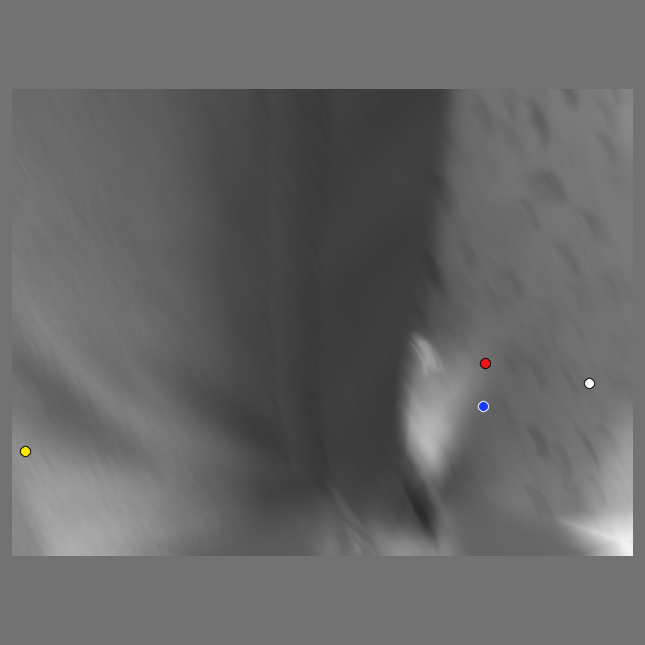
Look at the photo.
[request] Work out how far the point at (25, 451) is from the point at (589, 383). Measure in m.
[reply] 0.087
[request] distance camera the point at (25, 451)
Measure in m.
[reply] 0.100
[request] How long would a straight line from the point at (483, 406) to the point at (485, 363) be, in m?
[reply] 0.007
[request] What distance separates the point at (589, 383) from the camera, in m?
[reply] 0.076
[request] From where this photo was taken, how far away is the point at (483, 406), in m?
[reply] 0.082
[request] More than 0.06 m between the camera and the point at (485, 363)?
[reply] yes
